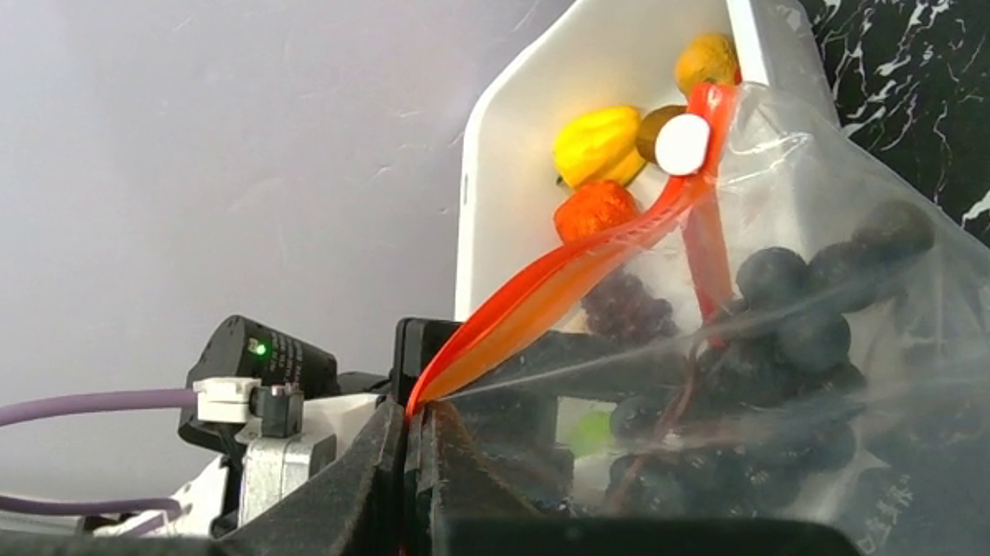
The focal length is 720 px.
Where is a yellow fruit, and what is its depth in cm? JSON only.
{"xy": [596, 154], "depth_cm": 68.1}
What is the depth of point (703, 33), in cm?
61.3
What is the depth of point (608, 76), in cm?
66.9
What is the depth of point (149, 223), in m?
0.683
